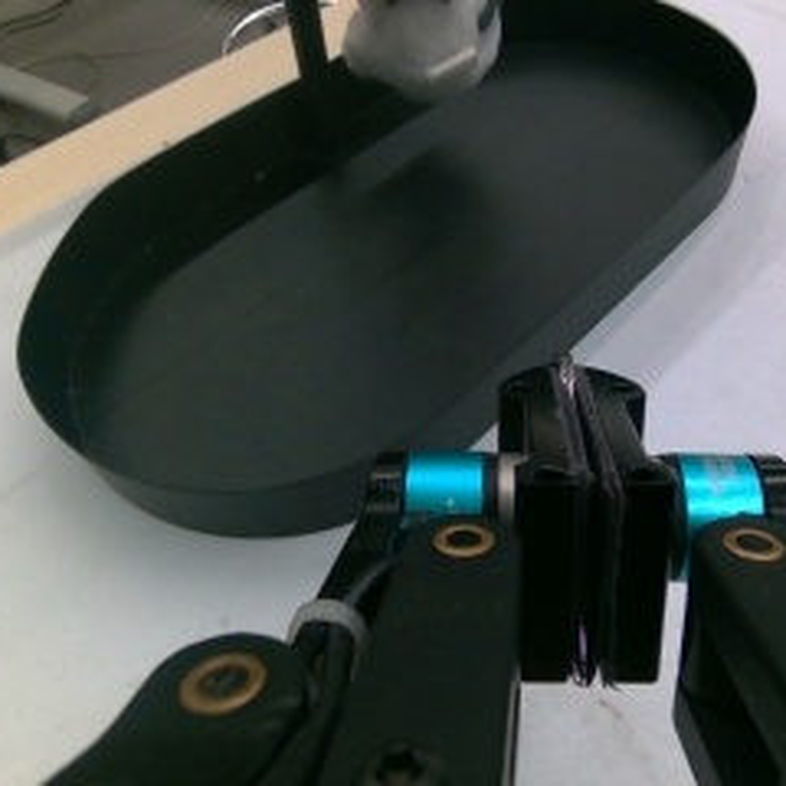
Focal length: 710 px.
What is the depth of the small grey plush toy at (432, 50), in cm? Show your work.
Real size ≈ 5.5 cm
Opposite edges: (345, 50), (496, 50)
Apparent size = 496 - 345 = 151 px
Distance from the camera = focal length · real size / apparent size = 710 · 5.5 / 151 = 25.9 cm
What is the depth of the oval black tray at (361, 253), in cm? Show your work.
Real size ≈ 29.3 cm
Opposite edges: (77, 447), (725, 40)
Apparent size = √((725 - 77)² + (447 - 40)²) = 765 px
Distance from the camera = focal length · real size / apparent size = 710 · 29.3 / 765 = 27.2 cm
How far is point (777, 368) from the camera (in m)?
0.233
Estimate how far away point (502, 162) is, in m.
0.297
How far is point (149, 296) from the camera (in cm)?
25.0
